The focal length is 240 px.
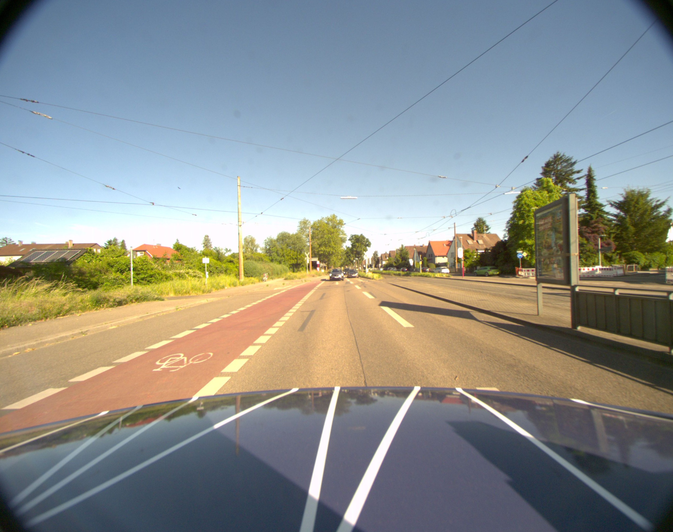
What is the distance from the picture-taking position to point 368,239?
53.1 metres

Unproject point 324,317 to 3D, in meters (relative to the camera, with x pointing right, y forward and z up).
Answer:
(-0.46, 8.05, -1.67)

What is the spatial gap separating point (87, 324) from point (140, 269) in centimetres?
1151

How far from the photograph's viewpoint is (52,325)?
7.20m

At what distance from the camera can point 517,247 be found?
30.8m

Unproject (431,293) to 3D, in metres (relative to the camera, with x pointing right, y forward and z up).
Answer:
(5.19, 13.09, -1.39)

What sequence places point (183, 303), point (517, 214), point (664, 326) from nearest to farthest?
point (664, 326) < point (183, 303) < point (517, 214)

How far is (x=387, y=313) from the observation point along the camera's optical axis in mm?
8451

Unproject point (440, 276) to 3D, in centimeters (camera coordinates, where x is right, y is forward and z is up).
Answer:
(1337, 3082, -103)

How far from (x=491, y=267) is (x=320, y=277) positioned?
1015 inches

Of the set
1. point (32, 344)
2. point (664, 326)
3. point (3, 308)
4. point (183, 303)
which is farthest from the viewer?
point (183, 303)

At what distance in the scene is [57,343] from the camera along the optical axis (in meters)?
5.64

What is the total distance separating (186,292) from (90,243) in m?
84.6

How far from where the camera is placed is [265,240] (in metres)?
54.1

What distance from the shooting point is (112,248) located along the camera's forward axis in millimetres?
55491

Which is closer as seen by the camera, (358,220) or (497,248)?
(358,220)

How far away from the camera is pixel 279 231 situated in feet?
180

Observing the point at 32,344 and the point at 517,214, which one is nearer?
the point at 32,344

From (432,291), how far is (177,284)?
17643 mm

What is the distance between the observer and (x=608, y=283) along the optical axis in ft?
56.4

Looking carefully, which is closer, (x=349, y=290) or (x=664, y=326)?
(x=664, y=326)

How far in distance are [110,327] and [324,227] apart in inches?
2532

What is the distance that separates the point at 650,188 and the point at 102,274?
65.7 metres
